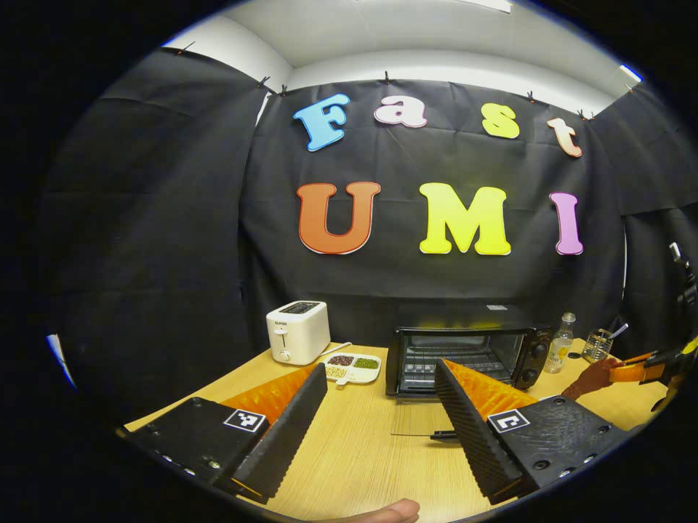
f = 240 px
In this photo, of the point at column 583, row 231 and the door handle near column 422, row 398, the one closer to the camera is the door handle near column 422, row 398.
